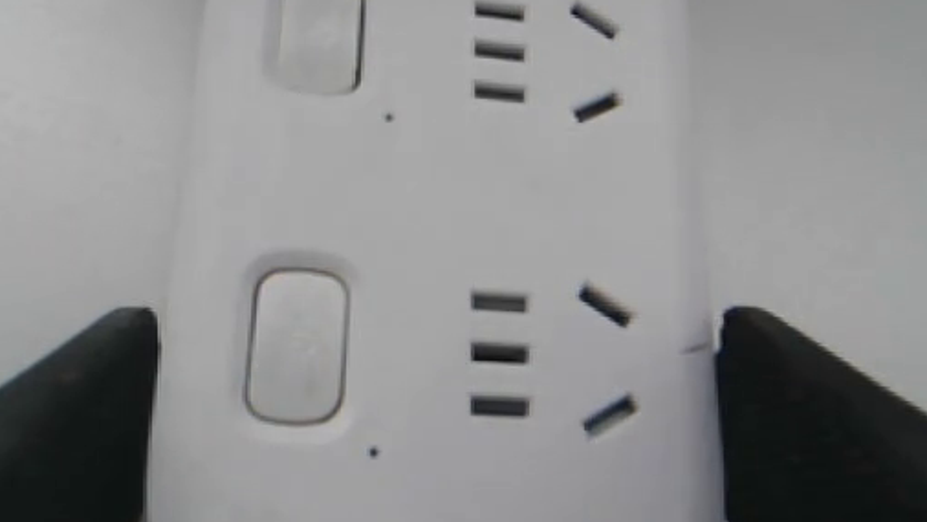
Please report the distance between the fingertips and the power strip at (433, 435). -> about 1.2 cm
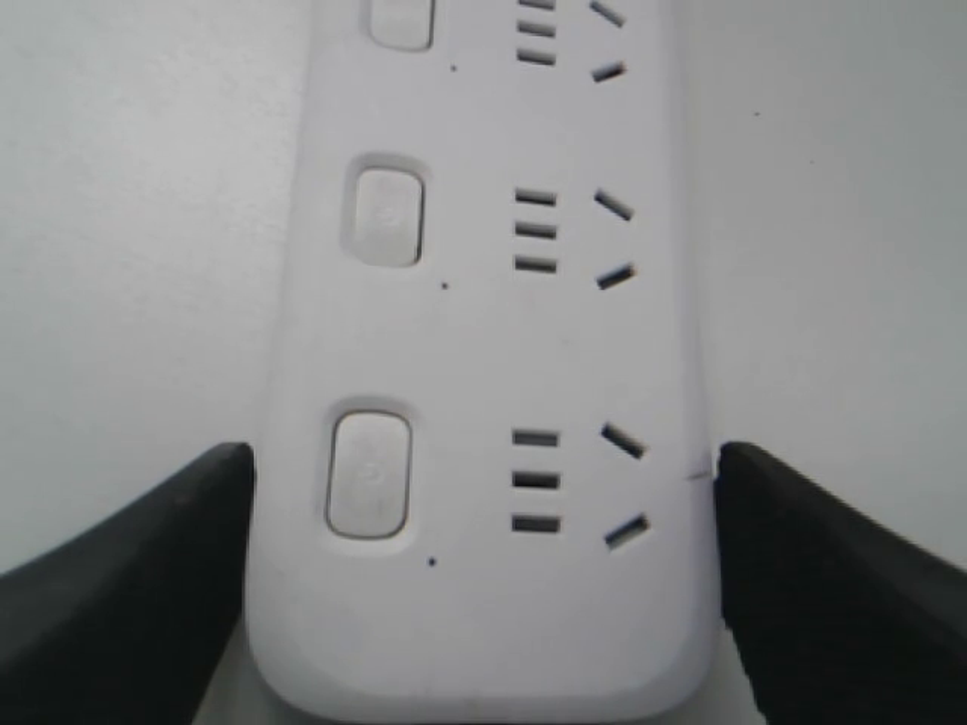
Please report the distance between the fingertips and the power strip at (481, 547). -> about 1.2 cm
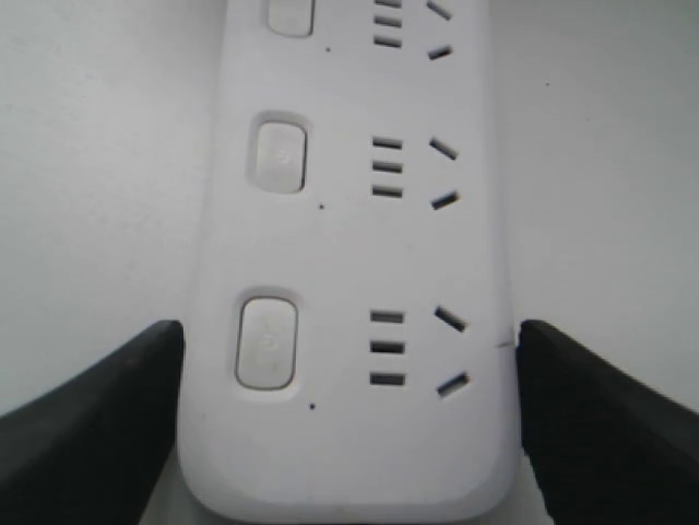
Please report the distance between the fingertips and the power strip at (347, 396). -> about 1.2 cm
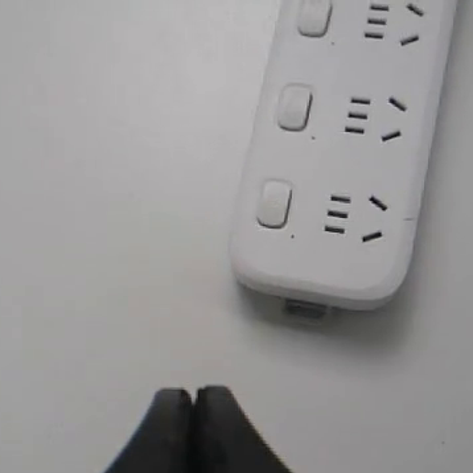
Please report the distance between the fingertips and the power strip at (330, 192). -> about 16.3 cm
